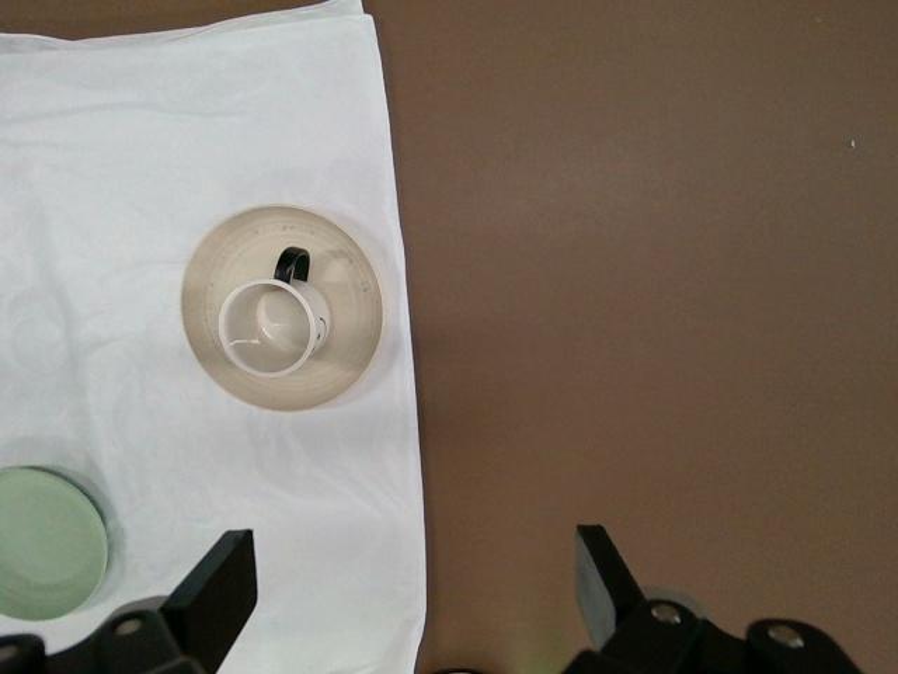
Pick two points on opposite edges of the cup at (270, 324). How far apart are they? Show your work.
Physical span ≈ 11.2 cm
Opposite edges: (228, 358), (315, 289)
Span in the image = √((315 - 228)² + (358 - 289)²) = 111 px
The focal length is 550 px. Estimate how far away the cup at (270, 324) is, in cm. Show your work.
Distance from the camera = focal length · physical span / span in the image = 550 · 11.2 / 111 = 55.5 cm
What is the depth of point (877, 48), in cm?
54.8
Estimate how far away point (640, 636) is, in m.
0.10
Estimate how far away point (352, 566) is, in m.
0.66
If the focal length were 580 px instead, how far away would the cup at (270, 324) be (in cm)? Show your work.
Distance from the camera = focal length · physical span / span in the image = 580 · 11.2 / 111 = 58.5 cm
